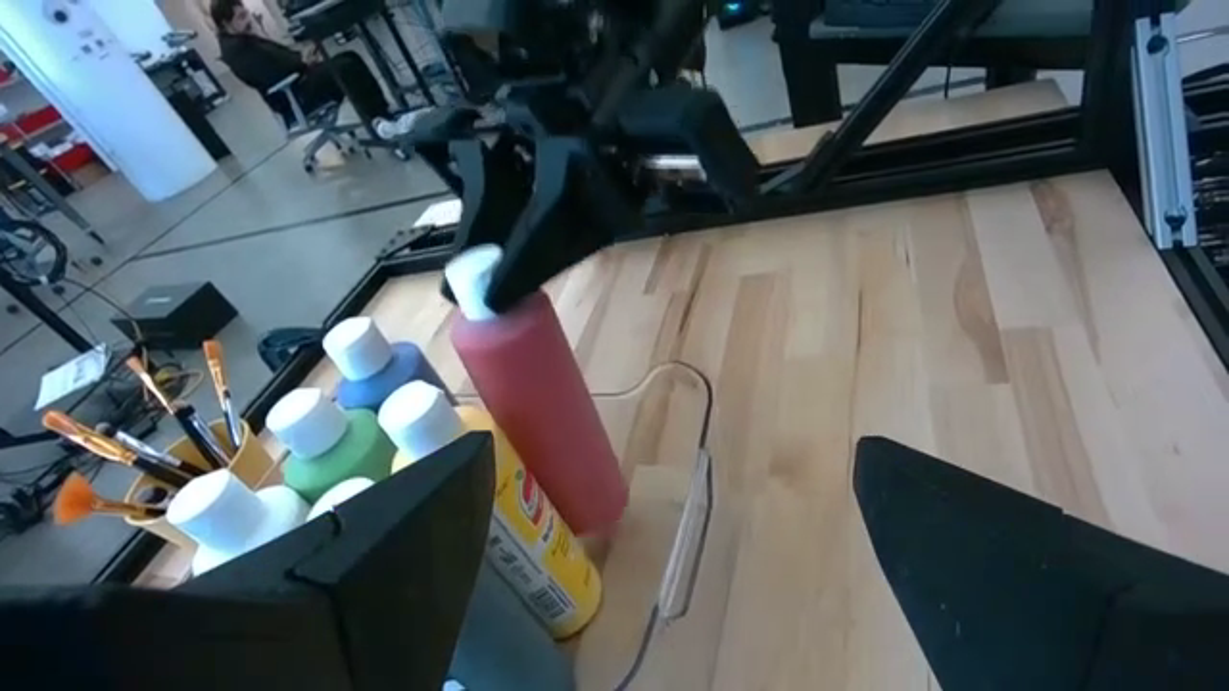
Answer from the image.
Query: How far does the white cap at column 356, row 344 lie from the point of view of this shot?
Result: 307 millimetres
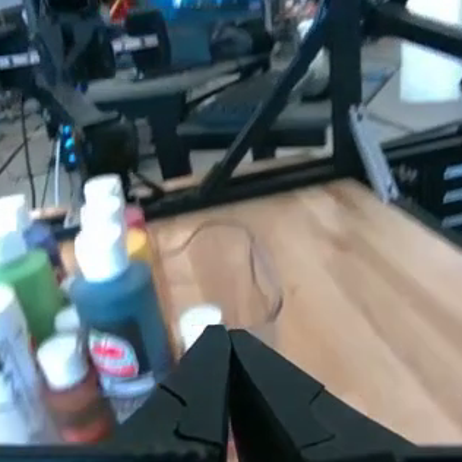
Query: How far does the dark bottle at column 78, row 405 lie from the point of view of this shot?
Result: 293 millimetres
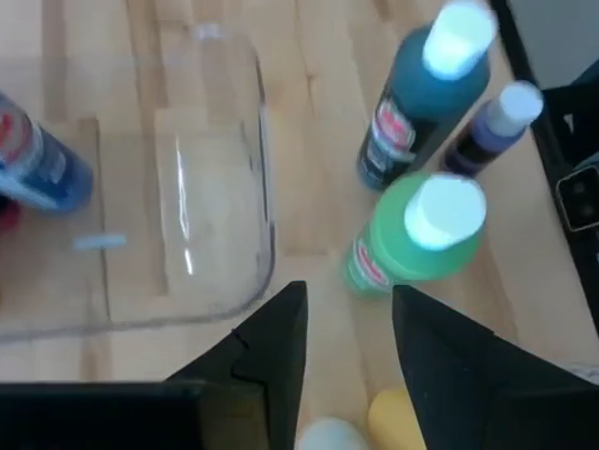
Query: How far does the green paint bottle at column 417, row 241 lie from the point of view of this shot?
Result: 174 millimetres
